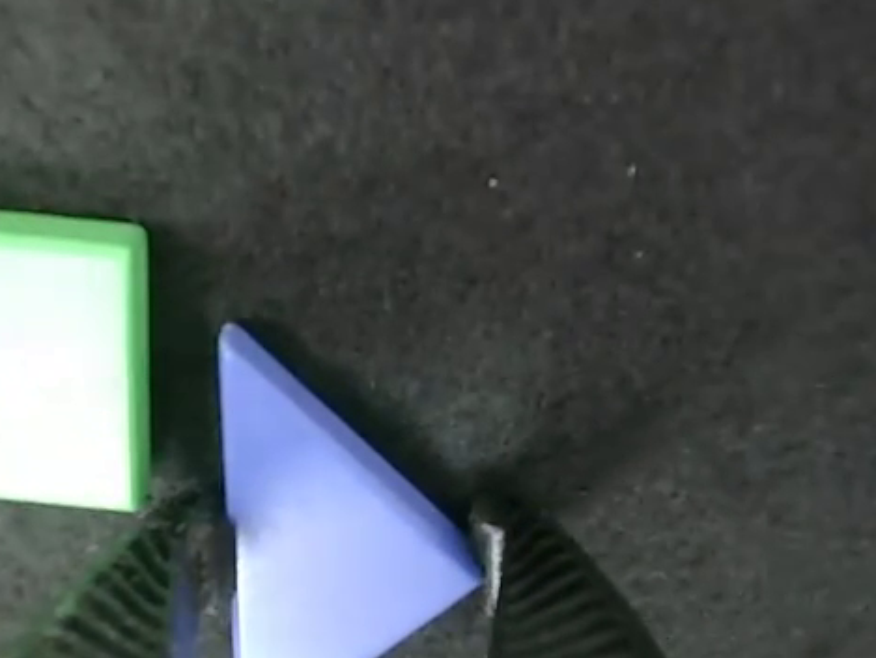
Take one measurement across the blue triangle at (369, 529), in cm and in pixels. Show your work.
Real size ≈ 2.9 cm
Edge pixels: (236, 536), (453, 525)
Size in pixels = √((453 - 236)² + (536 - 525)²) = 217 px
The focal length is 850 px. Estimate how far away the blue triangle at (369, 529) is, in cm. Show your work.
Depth = focal length × real size / size in pixels = 850 × 2.9 / 217 = 11.4 cm
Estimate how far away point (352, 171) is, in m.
0.092
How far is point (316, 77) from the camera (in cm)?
8.7
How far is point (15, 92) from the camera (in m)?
0.089
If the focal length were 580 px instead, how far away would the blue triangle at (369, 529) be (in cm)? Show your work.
Depth = focal length × real size / size in pixels = 580 × 2.9 / 217 = 7.8 cm
